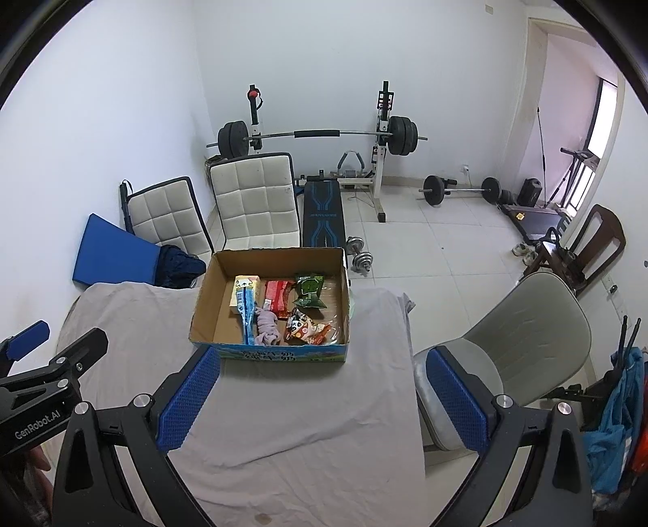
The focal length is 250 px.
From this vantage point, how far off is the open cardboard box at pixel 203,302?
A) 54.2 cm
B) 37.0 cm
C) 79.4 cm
A
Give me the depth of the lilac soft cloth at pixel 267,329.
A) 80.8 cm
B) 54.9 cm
B
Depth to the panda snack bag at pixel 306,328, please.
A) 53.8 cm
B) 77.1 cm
A
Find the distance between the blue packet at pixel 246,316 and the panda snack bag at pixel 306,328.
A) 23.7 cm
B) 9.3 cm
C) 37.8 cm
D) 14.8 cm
D
